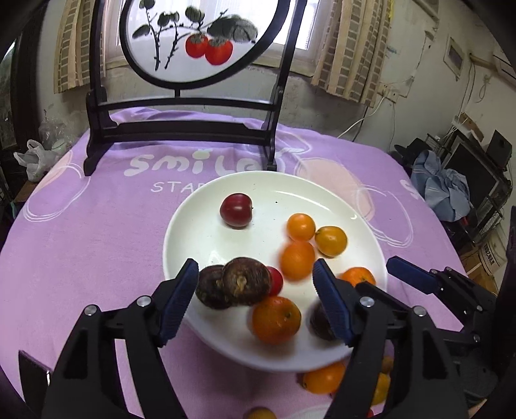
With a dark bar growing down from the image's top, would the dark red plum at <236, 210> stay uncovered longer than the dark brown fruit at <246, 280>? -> No
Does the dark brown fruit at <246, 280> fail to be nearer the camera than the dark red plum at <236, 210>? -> No
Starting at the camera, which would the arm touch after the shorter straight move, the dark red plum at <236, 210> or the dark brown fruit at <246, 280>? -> The dark brown fruit
